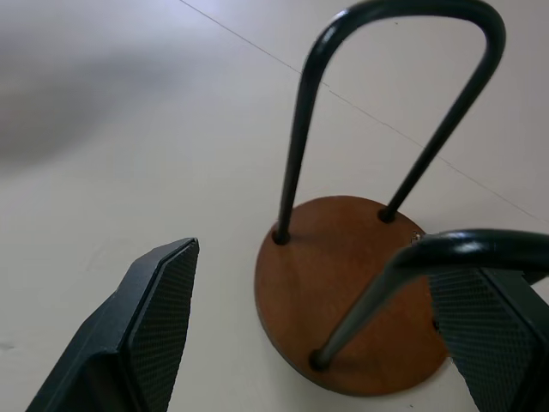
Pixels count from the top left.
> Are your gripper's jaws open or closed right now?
Open.
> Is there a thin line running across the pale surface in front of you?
Yes, there is.
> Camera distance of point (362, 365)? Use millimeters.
150
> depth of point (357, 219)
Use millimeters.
193
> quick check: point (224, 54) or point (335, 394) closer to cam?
point (335, 394)
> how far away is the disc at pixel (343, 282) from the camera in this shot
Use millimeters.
171
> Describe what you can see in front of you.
A round brown wooden disc with dark, bent metal tubes rising from it, like an upside-down stool, rests on a pale surface. The dark jaws of the gripper show at the lower left and lower right, and a thin line crosses the surface behind the object.
